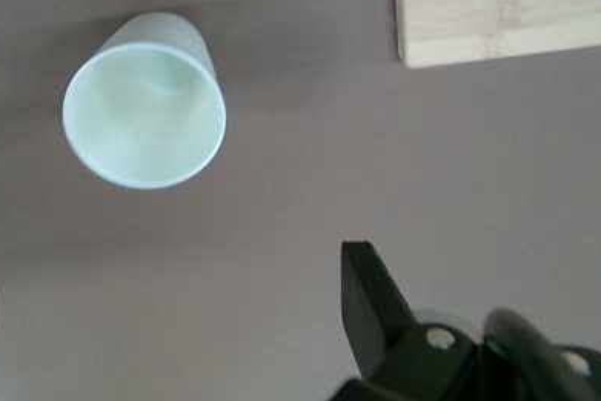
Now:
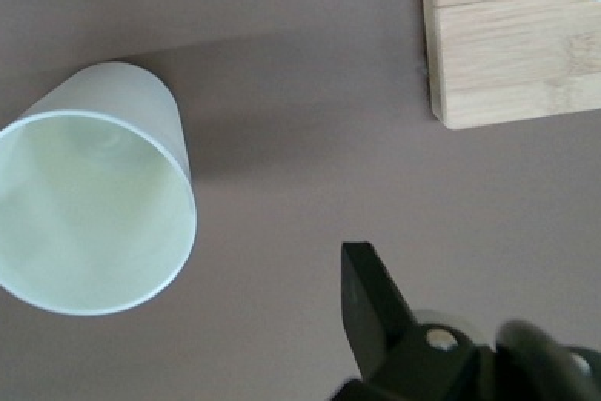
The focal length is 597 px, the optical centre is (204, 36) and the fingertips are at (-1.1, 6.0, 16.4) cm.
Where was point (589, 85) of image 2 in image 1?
[514, 37]
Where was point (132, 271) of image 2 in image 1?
[176, 159]
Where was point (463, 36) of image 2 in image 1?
out of view
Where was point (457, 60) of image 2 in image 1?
[417, 16]
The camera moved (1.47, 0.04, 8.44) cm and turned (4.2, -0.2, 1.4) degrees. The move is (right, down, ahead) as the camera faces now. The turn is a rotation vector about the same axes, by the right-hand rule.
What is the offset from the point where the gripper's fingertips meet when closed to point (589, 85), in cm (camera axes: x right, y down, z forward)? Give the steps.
In image 1: (514, 37)
Lens distortion: small
Corrected for the turn = (514, 37) rotated by (-4.2, 0.2, -1.4) degrees = (518, 73)
Parallax in x = 518 - 589 = -71 px
Pixels from centre = 518 - 204 = 314 px
Depth = (focal length · move right - pixels from centre · move ahead) / parallax = (597 · 1.47 - 314 · 8.44) / (-71) = (877.59 - 2650.16) / (-71) = -1772.57 / (-71) = 25.0 cm
Right of the camera ≈ 16.3 cm
Down from the camera ≈ 2.1 cm
From the fingertips = (right, down, depth) - fingertips = (16.3, 2.1, 25.0) - (-1.1, 6.0, 16.4) = (17.4, -3.9, 8.6) cm
Between the fingers? no
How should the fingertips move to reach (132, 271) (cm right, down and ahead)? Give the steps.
In image 1: (176, 159)
Lens distortion: small
Corrected for the turn = (176, 159) rotated by (-4.2, 0.2, -1.4) degrees = (181, 206)
Parallax in y = 206 - 271 = -65 px
Pixels from centre = 206 - 36 = 170 px
Depth = (focal length · move down - pixels from centre · move ahead) / parallax = (597 · 0.04 - 170 · 8.44) / (-65) = (23.88 - 1434.8) / (-65) = -1410.92 / (-65) = 21.7 cm
Right of the camera = (x - centre x) · depth / focal length = (132 - 204) · 21.7 / 597 = -2.6 cm
Down from the camera = (y - centre y) · depth / focal length = (271 - 36) · 21.7 / 597 = 8.5 cm
From the fingertips = (right, down, depth) - fingertips = (-2.6, 8.5, 21.7) - (-1.1, 6.0, 16.4) = (-1.5, 2.5, 5.3) cm
Between the fingers? no
